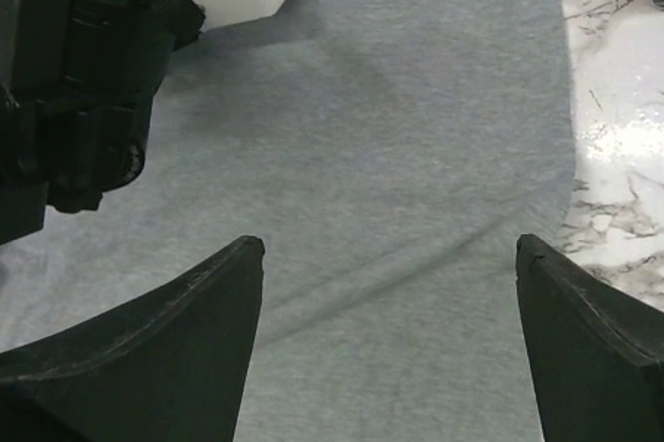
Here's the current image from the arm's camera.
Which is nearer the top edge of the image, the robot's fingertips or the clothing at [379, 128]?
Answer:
The clothing at [379, 128] is nearer the top of the image than the robot's fingertips.
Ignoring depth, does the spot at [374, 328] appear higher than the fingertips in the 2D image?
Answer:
No.
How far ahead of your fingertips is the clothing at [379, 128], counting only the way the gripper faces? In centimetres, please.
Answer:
Around 16.5 centimetres to go.
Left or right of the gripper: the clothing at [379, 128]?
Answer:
Left, judging by the image.
